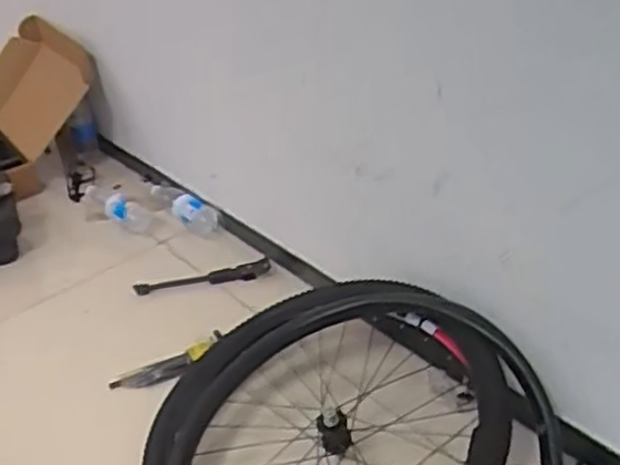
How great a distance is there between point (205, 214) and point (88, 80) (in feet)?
1.640

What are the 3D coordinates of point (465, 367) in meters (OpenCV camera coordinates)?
(0.226, 0.195, 1.105)

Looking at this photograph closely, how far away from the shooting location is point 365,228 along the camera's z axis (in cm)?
131.0

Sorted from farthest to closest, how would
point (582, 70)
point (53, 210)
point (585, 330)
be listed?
1. point (53, 210)
2. point (585, 330)
3. point (582, 70)

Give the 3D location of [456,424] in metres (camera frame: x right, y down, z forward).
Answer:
(0.210, 0.275, 1.090)

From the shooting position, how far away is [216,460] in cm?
110.1

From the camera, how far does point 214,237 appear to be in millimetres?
1606

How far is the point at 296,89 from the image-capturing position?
1282 mm

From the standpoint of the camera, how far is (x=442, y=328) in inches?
44.01

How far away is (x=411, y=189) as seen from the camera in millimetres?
1174

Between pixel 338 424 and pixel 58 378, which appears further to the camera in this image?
pixel 58 378

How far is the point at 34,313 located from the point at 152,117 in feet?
1.680

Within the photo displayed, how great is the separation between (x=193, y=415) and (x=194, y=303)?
36.1 centimetres

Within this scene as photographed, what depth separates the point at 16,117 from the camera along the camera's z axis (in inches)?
77.60

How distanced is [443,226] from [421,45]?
11.79 inches

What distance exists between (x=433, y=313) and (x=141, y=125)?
3.154 ft

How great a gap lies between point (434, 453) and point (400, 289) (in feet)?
0.782

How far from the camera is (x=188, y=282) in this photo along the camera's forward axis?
1.491m

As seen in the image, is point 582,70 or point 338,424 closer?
point 582,70

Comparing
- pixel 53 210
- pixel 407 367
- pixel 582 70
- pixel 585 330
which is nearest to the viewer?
pixel 582 70

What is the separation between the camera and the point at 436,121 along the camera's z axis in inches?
40.88

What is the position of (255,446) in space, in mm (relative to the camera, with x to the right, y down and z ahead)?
(-80, 312, 1104)

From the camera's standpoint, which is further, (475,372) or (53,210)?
(53,210)
